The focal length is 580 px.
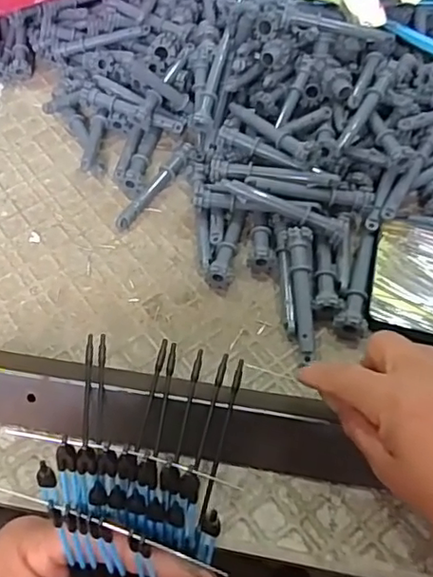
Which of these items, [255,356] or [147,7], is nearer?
[255,356]

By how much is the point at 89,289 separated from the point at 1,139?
7.45 inches

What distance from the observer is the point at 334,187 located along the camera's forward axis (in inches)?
17.59

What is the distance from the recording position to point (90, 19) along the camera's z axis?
53.6 cm

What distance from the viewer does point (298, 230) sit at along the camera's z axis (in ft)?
1.394

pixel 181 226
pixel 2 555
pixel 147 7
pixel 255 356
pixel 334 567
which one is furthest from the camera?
pixel 147 7

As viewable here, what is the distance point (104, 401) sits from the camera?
35.1cm

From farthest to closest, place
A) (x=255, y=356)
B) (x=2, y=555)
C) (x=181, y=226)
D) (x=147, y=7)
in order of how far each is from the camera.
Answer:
(x=147, y=7), (x=181, y=226), (x=255, y=356), (x=2, y=555)

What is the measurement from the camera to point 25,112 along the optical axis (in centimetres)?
52.8

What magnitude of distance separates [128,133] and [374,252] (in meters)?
0.231

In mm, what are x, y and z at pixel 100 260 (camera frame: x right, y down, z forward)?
(-89, -22, 439)

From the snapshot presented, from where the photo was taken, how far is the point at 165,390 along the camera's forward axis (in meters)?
0.357

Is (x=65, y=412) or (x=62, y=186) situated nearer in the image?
(x=65, y=412)

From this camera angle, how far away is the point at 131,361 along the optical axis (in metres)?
0.397

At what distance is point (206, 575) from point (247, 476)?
93 millimetres

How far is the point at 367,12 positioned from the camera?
501 mm

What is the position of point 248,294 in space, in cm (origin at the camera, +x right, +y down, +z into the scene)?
(2.2, 0.4, 43.1)

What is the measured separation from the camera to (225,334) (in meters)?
0.411

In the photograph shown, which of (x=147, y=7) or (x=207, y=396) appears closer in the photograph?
(x=207, y=396)

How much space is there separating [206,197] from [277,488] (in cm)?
20.6

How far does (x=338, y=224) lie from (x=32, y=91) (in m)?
0.324

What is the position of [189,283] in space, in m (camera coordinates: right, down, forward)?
(-0.021, -0.004, 0.432)

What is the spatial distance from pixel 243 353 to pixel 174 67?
263mm
